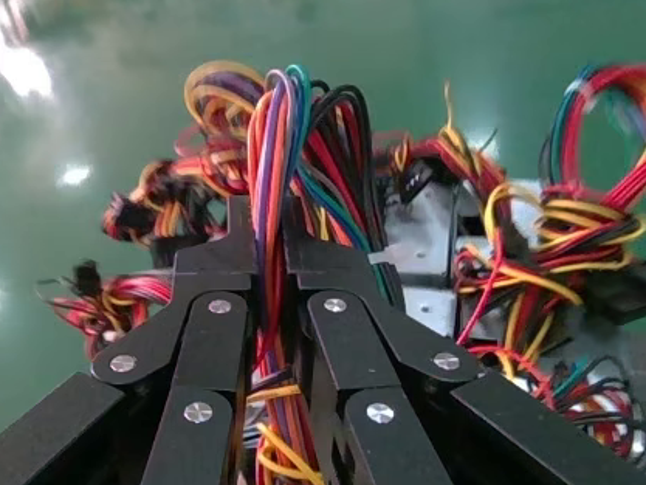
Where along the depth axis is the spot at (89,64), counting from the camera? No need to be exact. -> 3.3 metres
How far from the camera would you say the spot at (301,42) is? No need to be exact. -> 3.1 metres
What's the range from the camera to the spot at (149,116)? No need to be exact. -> 2.7 metres
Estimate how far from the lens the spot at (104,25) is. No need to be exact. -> 3.6 metres
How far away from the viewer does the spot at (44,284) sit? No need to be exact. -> 2.0 metres
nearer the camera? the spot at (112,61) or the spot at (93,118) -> the spot at (93,118)
